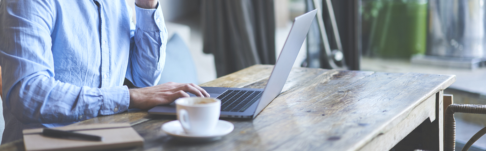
**Question:** How far away from the viewer does the silver laptop lid sit?
**Answer:** ~110.5 centimeters

**Question:** Is it the black pen or the laptop keyboard that's closer to the camera?
**Answer:** The black pen

**Question:** Depth reading at the surface at x=110, y=100?
**Answer:** ~111.9 centimeters

**Question:** Checking: how far is the white saucer from my camera right now?
**Answer:** ~91.1 centimeters

**Question:** Say the depth of the surface at x=123, y=100.
**Answer:** ~113.4 centimeters

**Question:** Tell me the distance between the camera and the surface at x=83, y=17.
**Answer:** ~129.4 centimeters

**Question:** Quick one: depth of the surface at x=25, y=10?
**Answer:** ~113.0 centimeters

